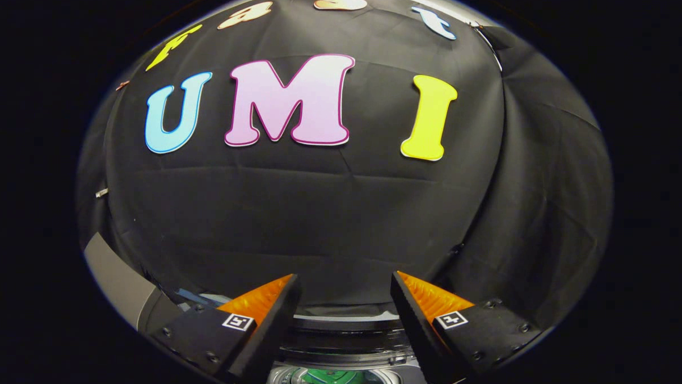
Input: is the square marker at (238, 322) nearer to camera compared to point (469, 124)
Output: Yes.
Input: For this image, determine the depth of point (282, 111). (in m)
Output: Roughly 0.43 metres from the viewpoint.
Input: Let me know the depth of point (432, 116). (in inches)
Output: Maybe 18 inches.
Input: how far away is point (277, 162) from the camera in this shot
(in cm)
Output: The camera is 48 centimetres from point (277, 162).
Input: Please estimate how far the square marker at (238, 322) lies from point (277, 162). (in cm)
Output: 47 centimetres or so.
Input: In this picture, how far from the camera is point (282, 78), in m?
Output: 0.39 metres or so.
